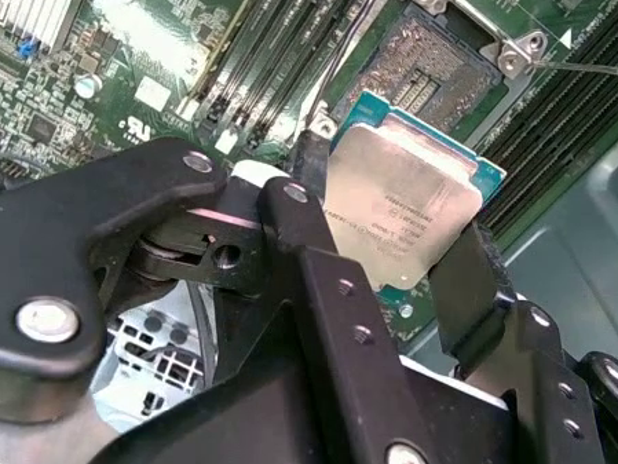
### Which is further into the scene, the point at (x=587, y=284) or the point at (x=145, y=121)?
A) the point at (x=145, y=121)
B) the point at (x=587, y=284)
A

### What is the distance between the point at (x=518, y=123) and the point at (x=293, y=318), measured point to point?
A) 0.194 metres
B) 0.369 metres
A

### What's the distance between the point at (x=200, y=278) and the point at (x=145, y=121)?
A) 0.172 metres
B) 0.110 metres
A

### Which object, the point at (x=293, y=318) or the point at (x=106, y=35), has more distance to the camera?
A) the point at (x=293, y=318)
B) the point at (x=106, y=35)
B

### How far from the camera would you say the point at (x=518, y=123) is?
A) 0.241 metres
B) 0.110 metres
A

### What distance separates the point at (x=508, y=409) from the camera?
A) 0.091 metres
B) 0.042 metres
A

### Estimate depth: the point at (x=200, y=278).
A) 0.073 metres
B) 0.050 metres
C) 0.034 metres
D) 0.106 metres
D

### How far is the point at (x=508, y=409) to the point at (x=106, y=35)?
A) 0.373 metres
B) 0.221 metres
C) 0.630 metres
B

